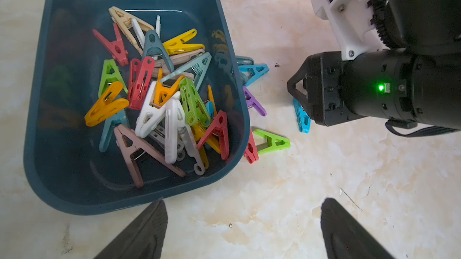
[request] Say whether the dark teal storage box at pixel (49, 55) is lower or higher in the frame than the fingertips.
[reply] Higher
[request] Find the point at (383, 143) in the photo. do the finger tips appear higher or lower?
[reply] Lower
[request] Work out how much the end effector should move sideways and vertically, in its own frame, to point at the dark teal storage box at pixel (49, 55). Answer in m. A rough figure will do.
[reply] Left by 0.16m / up by 0.05m
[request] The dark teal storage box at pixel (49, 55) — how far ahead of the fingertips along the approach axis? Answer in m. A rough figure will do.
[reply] Approx. 0.10m
